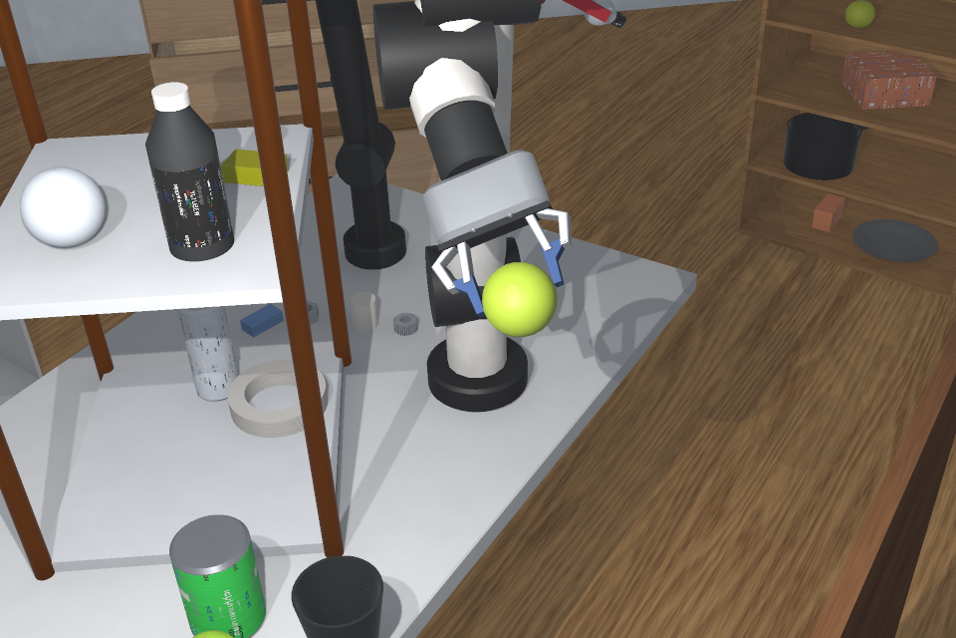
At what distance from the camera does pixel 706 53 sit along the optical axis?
12.101 feet

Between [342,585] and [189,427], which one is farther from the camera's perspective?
[189,427]

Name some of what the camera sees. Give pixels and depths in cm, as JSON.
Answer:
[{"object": "ball", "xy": [62, 206], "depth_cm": 97.3}, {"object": "can", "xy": [218, 576], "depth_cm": 100.0}]

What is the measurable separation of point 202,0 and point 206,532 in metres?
1.48

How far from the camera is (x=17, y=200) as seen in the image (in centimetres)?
109.5

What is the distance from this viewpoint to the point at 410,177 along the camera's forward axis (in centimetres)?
231.4

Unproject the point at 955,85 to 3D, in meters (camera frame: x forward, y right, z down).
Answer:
(2.568, 1.108, -0.542)

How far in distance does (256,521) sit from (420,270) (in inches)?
20.36

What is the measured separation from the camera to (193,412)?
1319 mm

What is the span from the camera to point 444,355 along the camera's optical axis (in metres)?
1.36

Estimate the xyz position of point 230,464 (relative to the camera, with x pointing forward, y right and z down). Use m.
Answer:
(1.244, -0.278, 0.163)

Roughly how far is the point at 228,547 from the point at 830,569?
4.037ft

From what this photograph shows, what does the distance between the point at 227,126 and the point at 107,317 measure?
525mm

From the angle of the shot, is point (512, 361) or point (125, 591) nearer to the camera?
point (125, 591)

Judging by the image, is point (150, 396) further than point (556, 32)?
No

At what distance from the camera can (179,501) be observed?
119.8 centimetres

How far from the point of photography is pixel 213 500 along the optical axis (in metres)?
1.20

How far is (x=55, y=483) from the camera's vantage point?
124.8cm
